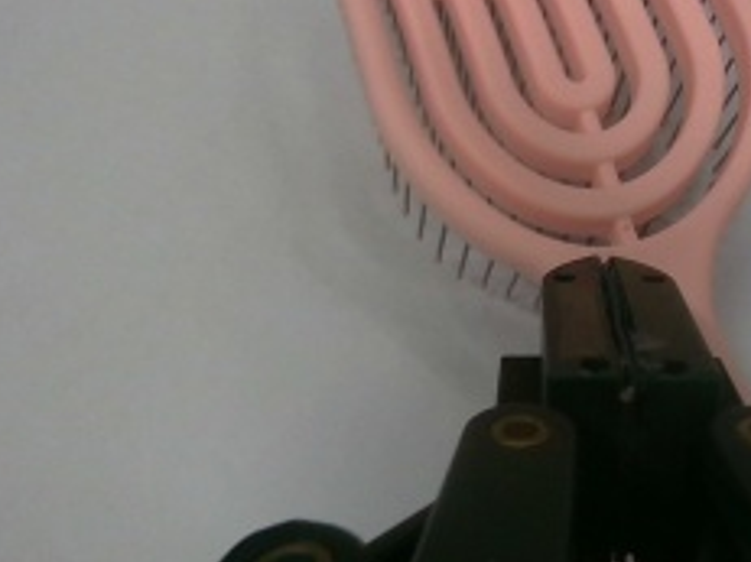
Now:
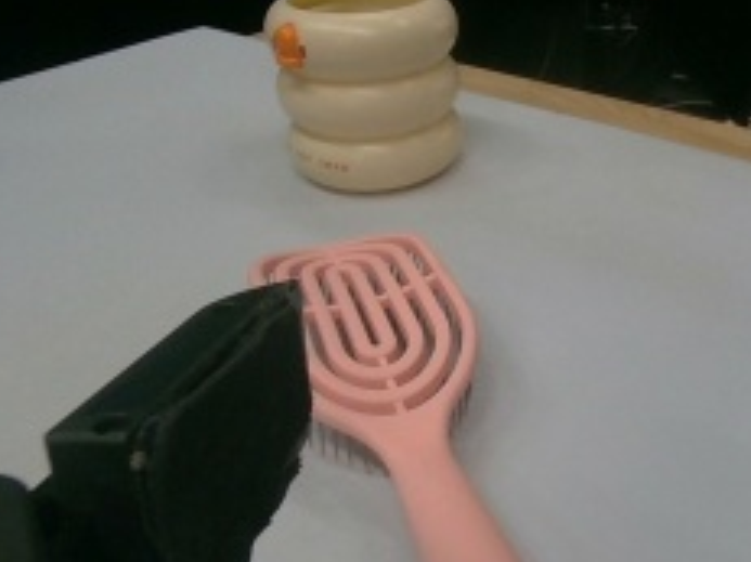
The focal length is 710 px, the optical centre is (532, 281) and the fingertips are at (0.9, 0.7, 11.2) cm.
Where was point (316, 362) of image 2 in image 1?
[458, 105]
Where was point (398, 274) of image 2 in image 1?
out of view
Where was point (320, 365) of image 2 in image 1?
[465, 113]
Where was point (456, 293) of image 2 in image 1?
out of view
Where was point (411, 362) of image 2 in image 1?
[645, 129]
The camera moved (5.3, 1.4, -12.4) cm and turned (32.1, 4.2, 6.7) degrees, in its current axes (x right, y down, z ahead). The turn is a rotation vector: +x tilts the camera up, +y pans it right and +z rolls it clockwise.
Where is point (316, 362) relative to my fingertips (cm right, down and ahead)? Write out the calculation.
In image 1: (458, 105)
Lens distortion: small
Corrected for the turn = (458, 105) rotated by (-32.1, -4.2, -6.7) degrees = (405, 528)
Disparity in y = 528 - 362 = 166 px
Pixels from centre = 528 - 281 = 247 px
Depth = (focal length * move down - pixels from centre * move ahead) / disparity = (710 * 1.4 - 247 * (-12.4)) / 166 = (994 - (-3062.8)) / 166 = 4056.8 / 166 = 24.4 cm
Right of the camera = (x - centre x) * depth / focal length = (316 - 532) * 24.4 / 710 = -7.4 cm
Down from the camera = (y - centre y) * depth / focal length = (362 - 281) * 24.4 / 710 = 2.8 cm
From the fingertips = (right, down, depth) - fingertips = (-7.4, 2.8, 24.4) - (0.9, 0.7, 11.2) = (-8.3, 2.1, 13.2) cm
Between the fingers? no
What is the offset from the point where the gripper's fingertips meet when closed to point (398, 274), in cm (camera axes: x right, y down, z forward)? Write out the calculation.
In image 1: out of view, so can't triangulate
Depth by eye: about 28.4 cm
Right of the camera = (x - centre x) * depth / focal length = (398 - 532) * 28.4 / 710 = -5.4 cm
Down from the camera = (y - centre y) * depth / focal length = (274 - 281) * 28.4 / 710 = -0.3 cm
From the fingertips = (right, down, depth) - fingertips = (-5.4, -0.3, 28.4) - (0.9, 0.7, 11.2) = (-6.3, -1.0, 17.2) cm
Between the fingers? no
